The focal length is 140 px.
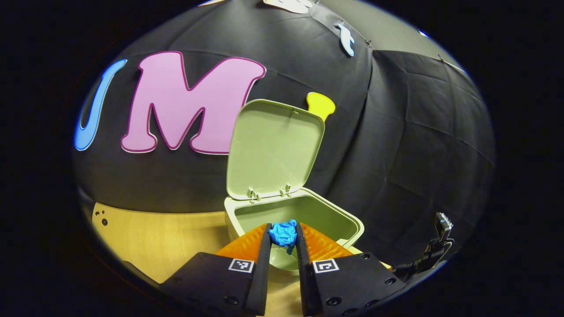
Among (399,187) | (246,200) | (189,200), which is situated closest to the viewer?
(246,200)

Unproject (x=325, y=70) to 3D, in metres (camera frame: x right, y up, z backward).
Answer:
(0.138, 0.331, -0.337)

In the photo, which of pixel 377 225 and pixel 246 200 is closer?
pixel 246 200

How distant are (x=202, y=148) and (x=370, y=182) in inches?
24.96

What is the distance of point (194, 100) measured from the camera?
0.262 meters

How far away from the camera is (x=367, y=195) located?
517 mm

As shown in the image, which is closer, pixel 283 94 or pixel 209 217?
pixel 283 94

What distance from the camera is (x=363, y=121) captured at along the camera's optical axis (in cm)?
51.3

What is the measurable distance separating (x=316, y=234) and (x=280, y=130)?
6.91 inches

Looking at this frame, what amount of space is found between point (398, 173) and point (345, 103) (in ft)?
1.332

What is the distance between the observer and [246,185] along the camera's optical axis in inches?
9.16

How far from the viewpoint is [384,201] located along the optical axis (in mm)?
511

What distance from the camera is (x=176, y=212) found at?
39.7 cm

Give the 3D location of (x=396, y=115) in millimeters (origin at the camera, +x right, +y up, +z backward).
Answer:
(459, 217, -397)

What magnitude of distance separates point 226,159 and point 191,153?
105 mm

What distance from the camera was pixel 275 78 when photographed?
0.314 m

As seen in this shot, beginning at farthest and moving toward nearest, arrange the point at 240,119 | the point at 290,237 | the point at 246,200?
1. the point at 246,200
2. the point at 240,119
3. the point at 290,237

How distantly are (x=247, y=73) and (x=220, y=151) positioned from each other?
0.254 meters

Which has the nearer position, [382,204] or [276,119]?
[276,119]

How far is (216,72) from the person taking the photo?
252 millimetres

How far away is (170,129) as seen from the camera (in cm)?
26.0

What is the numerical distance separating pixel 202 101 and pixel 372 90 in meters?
0.650

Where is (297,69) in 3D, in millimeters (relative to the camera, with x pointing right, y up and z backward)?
(44, 296, -312)
